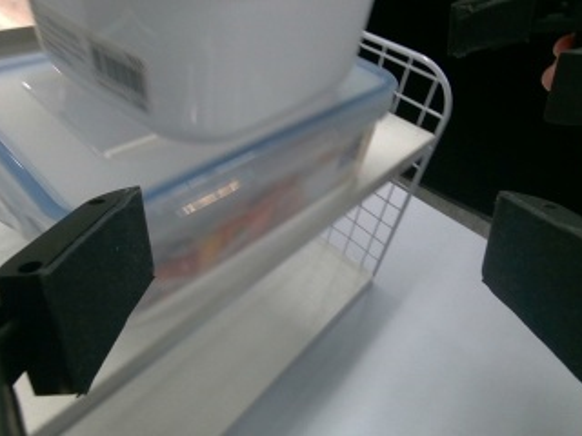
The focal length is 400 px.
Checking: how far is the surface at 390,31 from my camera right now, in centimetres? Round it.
126 cm

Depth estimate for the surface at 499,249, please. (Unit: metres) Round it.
0.09 m

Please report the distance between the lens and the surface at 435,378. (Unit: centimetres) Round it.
39 cm

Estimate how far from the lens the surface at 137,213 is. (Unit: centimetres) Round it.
9 cm

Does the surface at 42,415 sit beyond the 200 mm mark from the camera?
no

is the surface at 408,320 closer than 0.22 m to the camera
no

